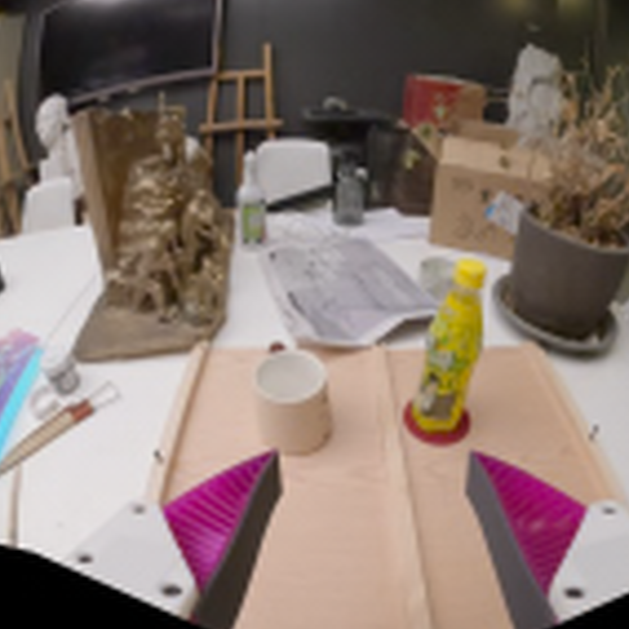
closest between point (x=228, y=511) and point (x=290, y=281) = Point (x=228, y=511).
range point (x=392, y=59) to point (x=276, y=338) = 225.9 centimetres.
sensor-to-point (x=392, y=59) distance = 206.5 centimetres.
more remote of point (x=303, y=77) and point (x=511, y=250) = Point (x=303, y=77).
